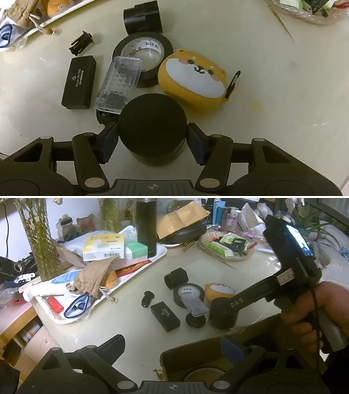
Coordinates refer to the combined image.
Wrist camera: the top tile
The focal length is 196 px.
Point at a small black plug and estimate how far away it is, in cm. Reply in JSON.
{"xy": [81, 42], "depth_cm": 25.5}
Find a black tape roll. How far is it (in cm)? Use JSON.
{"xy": [144, 52], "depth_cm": 24.5}
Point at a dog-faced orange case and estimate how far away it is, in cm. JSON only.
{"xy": [193, 77], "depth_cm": 17.3}
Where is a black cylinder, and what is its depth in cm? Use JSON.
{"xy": [144, 17], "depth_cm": 23.6}
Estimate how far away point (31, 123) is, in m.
0.22
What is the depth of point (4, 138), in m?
0.21
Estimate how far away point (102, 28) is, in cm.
28.8
